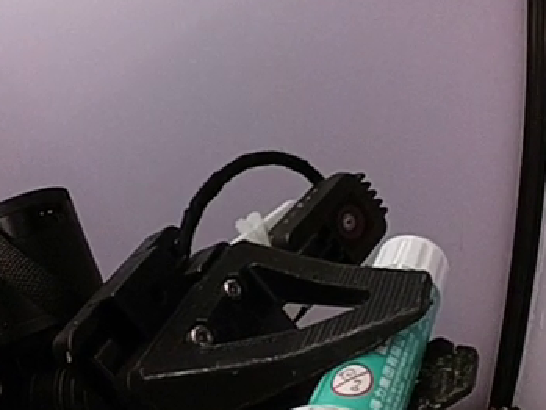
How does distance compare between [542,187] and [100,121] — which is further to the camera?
[542,187]

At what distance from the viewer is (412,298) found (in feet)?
0.404

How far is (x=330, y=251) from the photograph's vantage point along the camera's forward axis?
0.745 ft

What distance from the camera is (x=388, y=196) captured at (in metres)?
0.688

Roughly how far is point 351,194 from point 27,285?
14.6cm

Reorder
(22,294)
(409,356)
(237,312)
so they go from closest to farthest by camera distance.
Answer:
1. (409,356)
2. (237,312)
3. (22,294)

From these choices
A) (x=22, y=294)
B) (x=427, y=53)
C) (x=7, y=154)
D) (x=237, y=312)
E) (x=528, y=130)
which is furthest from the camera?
(x=528, y=130)

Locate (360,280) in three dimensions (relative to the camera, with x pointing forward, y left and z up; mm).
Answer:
(139, -23, -20)

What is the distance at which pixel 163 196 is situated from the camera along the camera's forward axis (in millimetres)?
607

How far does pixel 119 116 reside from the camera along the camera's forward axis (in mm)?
574

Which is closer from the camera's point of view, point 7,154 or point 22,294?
point 22,294

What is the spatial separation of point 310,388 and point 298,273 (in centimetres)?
3.6

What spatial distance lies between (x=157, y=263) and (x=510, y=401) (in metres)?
0.827

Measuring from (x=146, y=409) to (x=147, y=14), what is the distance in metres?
0.504

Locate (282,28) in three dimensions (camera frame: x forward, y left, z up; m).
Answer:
(0.604, -0.010, 0.205)

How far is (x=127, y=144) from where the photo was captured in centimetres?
58.3

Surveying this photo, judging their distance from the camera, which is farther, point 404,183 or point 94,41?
point 404,183

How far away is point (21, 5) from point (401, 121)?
48.2 cm

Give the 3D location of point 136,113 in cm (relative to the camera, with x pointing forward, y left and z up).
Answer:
(57.9, 15.2, 10.1)

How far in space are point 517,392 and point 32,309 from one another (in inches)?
32.37

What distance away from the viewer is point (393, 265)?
0.148 metres

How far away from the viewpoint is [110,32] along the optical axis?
0.551 meters

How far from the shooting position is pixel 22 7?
1.698ft
